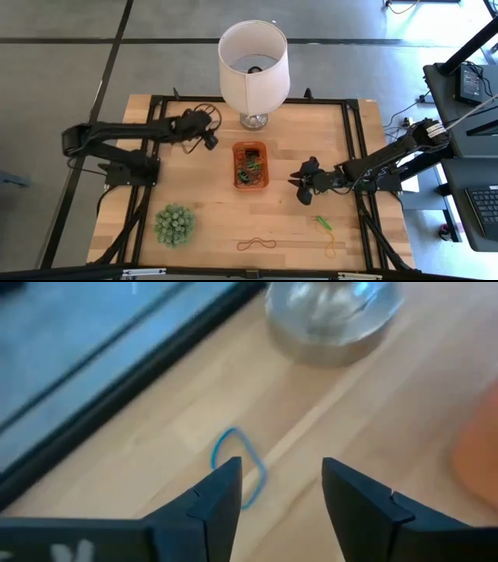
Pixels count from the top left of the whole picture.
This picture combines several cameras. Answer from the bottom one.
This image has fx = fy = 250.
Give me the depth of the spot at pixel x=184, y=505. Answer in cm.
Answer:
Roughly 6.4 cm from the viewpoint.
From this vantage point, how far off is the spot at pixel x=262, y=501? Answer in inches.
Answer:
The depth is 8.1 in.
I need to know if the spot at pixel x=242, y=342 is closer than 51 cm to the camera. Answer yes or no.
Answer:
yes
